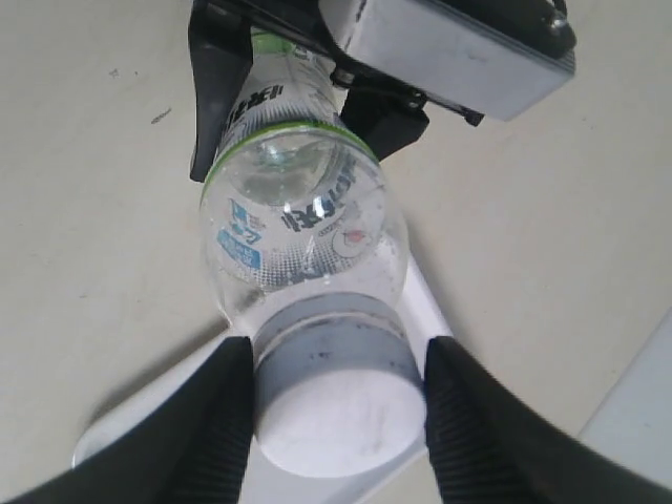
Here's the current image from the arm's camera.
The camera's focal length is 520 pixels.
If you covered the right half of this photo with your hand, would most of the white tray at (118, 422) still be visible?
A: no
B: yes
-> B
Should the operator aim the camera further left or right to push the white tray at (118, 422) out of the frame sooner?
A: left
B: right
-> B
